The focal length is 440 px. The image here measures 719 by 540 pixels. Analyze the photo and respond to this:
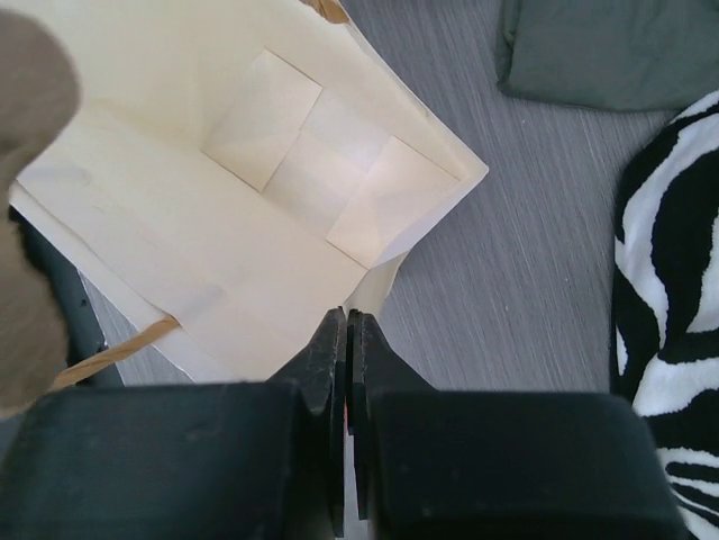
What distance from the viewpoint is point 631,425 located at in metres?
0.034

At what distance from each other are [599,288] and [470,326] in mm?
132

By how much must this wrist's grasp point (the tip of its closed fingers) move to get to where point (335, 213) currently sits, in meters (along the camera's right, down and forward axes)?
(-0.012, -0.051, 0.109)

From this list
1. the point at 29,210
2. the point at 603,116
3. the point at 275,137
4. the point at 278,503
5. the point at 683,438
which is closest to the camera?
the point at 278,503

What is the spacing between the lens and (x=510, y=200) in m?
0.414

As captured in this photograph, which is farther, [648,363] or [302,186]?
[648,363]

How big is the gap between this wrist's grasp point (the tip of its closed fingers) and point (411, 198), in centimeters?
11.8

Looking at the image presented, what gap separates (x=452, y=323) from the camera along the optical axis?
425 mm

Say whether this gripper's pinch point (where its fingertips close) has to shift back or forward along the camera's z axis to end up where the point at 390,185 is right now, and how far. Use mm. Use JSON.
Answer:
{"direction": "forward", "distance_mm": 101}

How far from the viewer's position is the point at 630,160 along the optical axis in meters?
0.414

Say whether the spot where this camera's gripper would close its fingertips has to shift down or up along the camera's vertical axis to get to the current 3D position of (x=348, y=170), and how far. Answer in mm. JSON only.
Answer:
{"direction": "up", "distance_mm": 75}

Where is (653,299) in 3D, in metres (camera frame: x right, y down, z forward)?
(0.249, 0.026, 0.371)

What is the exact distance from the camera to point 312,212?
25.9 cm

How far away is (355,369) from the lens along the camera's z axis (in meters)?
0.095

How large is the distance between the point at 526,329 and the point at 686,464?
0.160 meters

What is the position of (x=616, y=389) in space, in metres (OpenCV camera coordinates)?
(0.250, 0.118, 0.428)

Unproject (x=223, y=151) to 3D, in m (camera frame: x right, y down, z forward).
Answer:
(-0.079, -0.067, 0.250)

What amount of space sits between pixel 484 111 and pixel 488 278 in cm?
15.5

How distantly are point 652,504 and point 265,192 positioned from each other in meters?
0.246

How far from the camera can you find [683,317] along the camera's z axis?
0.348 meters

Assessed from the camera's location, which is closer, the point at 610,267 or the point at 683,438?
the point at 683,438

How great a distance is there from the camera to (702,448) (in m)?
0.332

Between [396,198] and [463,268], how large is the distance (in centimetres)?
19.0

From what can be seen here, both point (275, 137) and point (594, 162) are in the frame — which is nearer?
point (275, 137)

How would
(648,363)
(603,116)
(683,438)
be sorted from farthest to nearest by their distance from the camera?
(603,116)
(648,363)
(683,438)

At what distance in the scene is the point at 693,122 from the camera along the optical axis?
374 mm

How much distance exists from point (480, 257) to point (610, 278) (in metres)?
0.131
